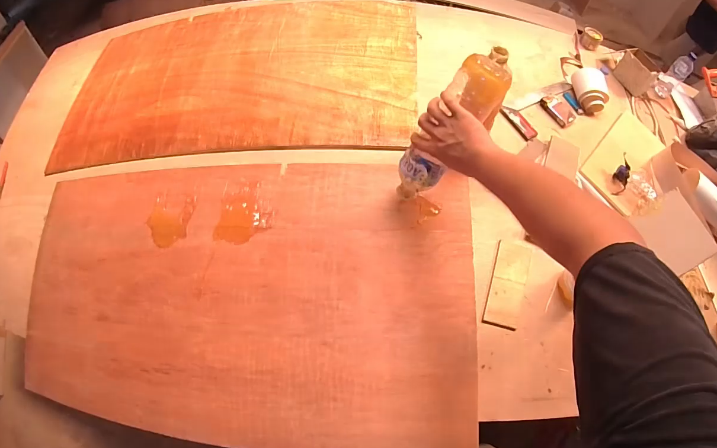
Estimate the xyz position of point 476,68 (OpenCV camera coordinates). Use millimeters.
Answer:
(169, -241, 498)

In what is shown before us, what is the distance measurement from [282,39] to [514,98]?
68.3 centimetres

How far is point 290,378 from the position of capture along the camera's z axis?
0.635m

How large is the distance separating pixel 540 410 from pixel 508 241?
1.211 ft

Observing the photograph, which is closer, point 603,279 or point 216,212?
point 603,279

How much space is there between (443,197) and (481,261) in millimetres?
159

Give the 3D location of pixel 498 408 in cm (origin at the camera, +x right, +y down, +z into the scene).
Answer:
(26.6, 35.7, 60.6)

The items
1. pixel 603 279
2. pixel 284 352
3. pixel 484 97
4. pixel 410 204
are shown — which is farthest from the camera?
pixel 410 204

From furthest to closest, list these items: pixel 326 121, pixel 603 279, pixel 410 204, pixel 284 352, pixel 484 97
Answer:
pixel 326 121 → pixel 410 204 → pixel 284 352 → pixel 484 97 → pixel 603 279

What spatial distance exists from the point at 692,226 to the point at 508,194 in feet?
0.960

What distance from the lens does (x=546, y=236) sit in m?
0.341

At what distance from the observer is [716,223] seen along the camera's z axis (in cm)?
63.8

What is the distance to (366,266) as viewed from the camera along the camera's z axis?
0.710 metres

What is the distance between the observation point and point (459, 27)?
3.295 ft

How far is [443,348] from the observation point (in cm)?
65.0

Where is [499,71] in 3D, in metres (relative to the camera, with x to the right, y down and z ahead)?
(0.208, -0.243, 0.502)

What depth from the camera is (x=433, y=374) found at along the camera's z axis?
0.630m

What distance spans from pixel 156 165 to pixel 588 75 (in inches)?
47.83

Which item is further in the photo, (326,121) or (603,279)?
(326,121)

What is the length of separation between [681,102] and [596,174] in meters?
0.663

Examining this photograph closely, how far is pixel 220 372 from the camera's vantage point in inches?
25.24

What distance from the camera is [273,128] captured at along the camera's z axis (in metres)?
0.847

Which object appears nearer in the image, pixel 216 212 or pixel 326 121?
pixel 216 212
